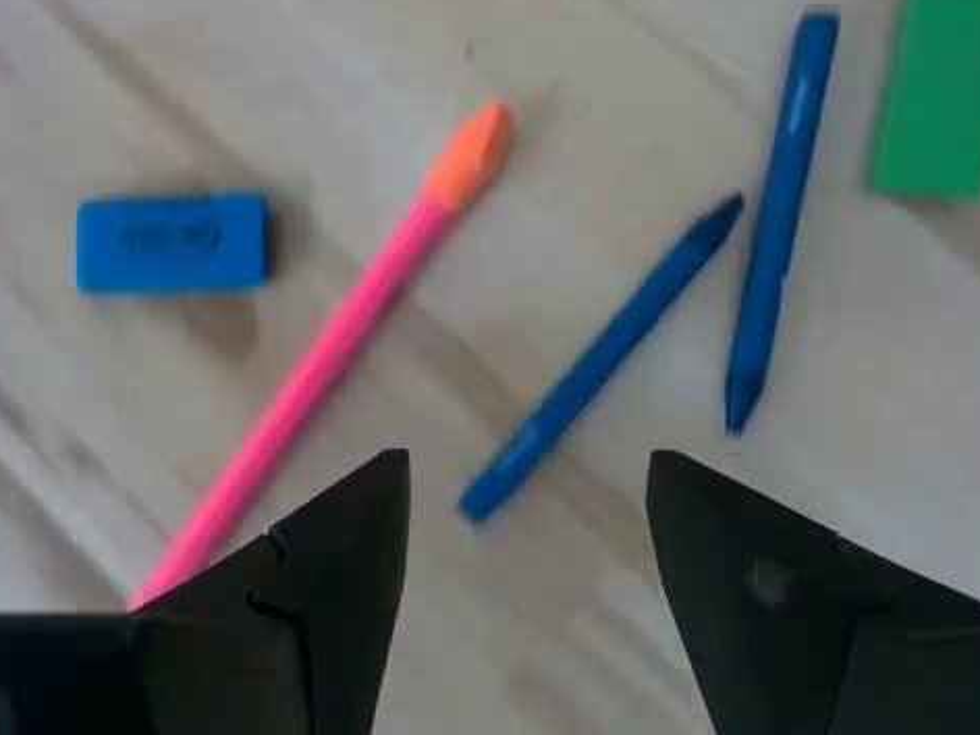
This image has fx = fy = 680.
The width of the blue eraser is 21mm.
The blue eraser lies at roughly 157mm from the camera.
